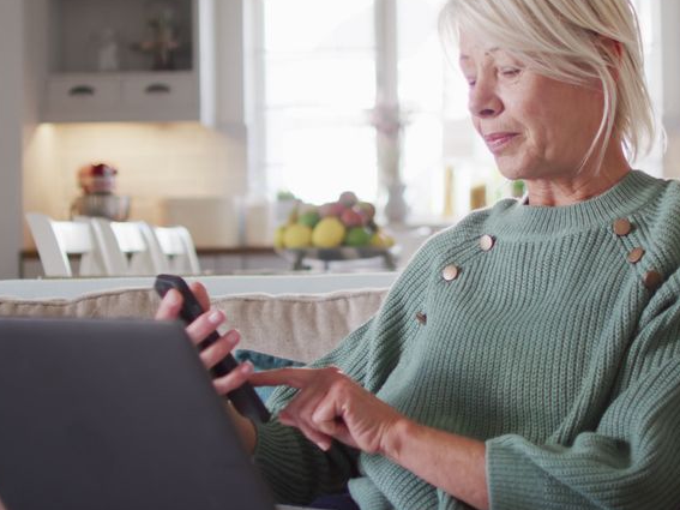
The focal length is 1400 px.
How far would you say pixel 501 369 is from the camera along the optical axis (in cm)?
142

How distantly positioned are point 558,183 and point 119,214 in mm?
5104

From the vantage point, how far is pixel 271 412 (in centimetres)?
165

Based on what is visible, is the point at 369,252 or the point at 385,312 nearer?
the point at 385,312

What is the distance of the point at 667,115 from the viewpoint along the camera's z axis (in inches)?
259

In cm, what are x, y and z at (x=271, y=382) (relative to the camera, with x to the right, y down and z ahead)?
(-6, 12, 133)

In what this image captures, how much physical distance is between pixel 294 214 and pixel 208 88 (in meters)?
2.87

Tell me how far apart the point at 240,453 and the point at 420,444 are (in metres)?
0.39

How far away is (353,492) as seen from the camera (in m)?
1.55

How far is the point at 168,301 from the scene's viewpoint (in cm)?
127

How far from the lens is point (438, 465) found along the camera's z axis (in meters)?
1.29

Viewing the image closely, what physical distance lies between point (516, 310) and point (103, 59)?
221 inches

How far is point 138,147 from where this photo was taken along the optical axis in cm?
694

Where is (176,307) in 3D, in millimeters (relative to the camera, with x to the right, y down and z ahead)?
(-148, 48, 1280)

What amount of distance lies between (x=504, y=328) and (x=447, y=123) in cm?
550

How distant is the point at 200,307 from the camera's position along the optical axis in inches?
51.2

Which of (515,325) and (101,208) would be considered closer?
(515,325)

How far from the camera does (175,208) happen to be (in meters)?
6.78

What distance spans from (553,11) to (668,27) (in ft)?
17.7

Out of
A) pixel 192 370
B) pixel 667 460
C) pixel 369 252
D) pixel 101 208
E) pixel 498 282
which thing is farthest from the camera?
pixel 101 208

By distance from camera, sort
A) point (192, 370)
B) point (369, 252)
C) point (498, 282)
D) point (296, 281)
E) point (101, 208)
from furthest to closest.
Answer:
point (101, 208), point (369, 252), point (296, 281), point (498, 282), point (192, 370)

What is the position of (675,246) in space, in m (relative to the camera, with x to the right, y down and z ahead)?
(0.33, -0.01, 1.38)

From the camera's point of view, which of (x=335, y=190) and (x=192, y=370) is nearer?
(x=192, y=370)
